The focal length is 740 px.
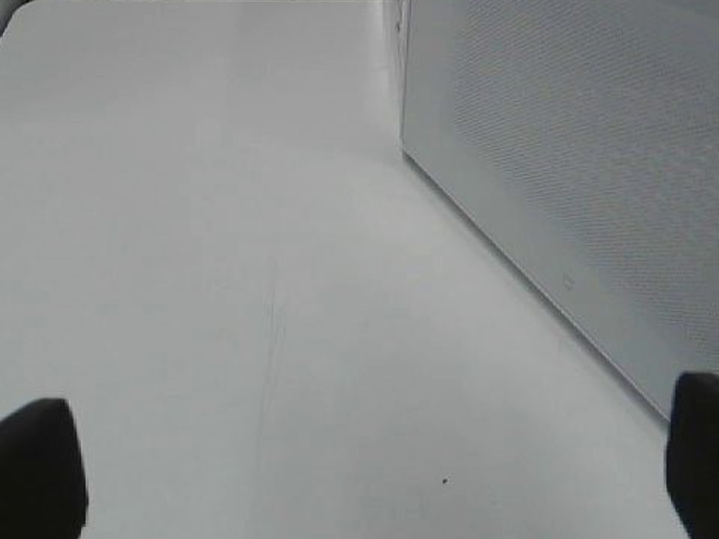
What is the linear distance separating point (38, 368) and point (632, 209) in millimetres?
338

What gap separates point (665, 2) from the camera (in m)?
0.30

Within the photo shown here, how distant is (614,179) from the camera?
0.36 m

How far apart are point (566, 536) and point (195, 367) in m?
0.22

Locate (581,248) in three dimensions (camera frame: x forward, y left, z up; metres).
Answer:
(0.408, -0.123, 0.012)

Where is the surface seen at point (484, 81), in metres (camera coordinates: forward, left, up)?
(0.427, -0.072, 0.109)

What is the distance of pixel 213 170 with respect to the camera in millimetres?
547

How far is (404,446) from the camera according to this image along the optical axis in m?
0.40

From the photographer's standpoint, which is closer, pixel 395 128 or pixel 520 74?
pixel 520 74

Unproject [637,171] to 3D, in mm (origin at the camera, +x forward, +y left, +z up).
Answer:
(348, -131, 46)

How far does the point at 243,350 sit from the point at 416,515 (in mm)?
140

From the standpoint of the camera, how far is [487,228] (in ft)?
1.61

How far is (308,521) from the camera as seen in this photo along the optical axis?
0.38 metres

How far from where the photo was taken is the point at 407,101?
513 millimetres

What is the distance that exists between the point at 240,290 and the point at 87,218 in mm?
128

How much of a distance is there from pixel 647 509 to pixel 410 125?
291 mm

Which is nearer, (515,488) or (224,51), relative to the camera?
(515,488)

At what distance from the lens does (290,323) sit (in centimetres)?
45.5

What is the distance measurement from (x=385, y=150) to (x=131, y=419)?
270mm

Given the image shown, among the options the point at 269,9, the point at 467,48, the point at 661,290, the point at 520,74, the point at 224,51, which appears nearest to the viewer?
the point at 661,290

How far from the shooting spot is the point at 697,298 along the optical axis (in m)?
0.35

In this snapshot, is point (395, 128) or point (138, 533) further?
point (395, 128)

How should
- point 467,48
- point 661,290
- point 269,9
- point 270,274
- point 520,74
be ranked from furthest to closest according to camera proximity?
point 269,9 → point 270,274 → point 467,48 → point 520,74 → point 661,290
